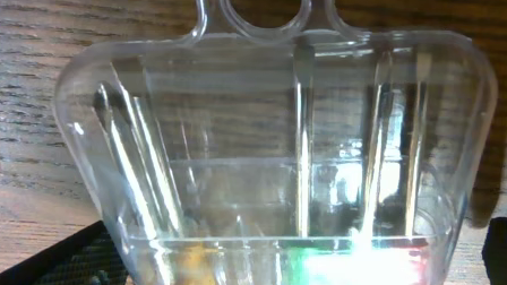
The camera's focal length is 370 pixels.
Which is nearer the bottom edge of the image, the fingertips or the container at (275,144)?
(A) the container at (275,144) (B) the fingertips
B
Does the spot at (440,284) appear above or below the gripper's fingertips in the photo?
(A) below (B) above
A
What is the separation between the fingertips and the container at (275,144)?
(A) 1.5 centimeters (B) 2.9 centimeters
B
